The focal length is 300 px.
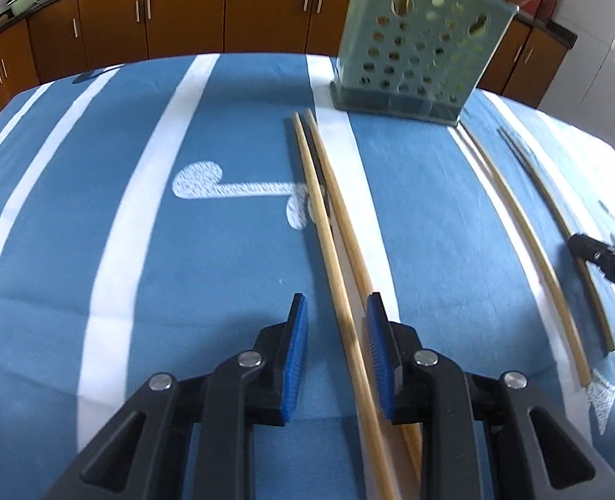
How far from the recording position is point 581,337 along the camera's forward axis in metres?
0.139

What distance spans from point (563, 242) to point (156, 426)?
294 mm

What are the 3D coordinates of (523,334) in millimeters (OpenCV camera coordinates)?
(128, 54, 140)

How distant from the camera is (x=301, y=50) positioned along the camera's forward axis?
115.9 cm

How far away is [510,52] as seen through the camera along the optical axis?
1079mm

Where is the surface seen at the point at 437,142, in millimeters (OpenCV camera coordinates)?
(115, -96, 236)

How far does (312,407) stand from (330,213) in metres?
0.108

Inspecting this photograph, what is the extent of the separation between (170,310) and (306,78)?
0.255 meters

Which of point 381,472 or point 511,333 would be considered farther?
point 511,333

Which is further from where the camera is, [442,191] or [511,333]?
[442,191]

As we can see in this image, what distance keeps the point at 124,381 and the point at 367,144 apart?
223mm

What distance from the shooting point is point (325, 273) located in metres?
0.153

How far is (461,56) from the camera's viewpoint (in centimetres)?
18.9

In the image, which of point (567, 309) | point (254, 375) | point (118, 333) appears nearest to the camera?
point (254, 375)

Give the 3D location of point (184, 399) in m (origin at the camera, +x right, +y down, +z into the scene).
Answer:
(-0.035, 0.042, 0.071)

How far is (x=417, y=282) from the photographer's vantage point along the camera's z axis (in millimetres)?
155

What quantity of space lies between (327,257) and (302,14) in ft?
4.351

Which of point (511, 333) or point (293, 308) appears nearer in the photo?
point (293, 308)

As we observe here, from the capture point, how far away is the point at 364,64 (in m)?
0.209

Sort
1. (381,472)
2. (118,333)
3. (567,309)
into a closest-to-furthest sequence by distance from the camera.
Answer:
(381,472) < (118,333) < (567,309)

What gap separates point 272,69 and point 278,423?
318mm

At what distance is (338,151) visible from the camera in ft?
0.687

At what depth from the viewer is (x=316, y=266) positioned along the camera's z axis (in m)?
0.155
